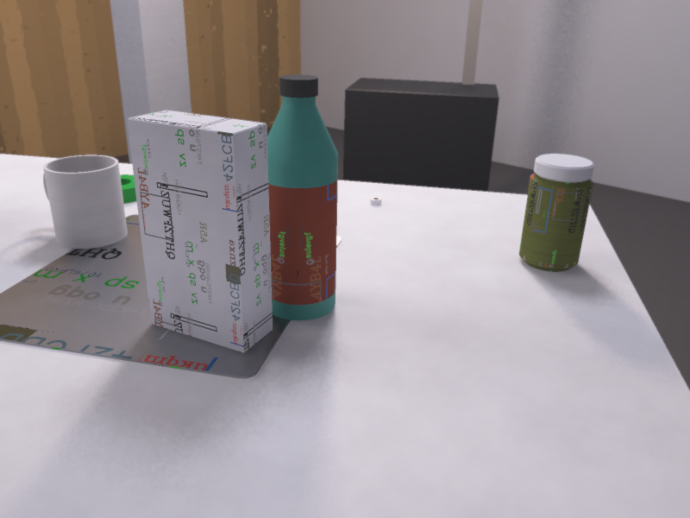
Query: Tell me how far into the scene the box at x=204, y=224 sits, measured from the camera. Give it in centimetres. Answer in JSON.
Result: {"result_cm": 44.6}
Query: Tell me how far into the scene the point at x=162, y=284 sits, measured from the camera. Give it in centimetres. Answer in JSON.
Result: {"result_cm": 48.8}
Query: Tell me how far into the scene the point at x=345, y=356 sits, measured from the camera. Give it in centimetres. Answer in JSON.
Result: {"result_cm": 47.7}
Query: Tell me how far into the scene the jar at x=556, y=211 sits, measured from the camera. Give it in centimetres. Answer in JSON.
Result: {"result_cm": 60.1}
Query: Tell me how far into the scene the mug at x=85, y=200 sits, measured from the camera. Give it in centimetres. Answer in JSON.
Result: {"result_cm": 63.4}
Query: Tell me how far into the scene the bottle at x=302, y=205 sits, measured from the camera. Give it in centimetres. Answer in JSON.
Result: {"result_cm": 48.2}
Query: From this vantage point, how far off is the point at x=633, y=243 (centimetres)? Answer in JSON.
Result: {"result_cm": 269.8}
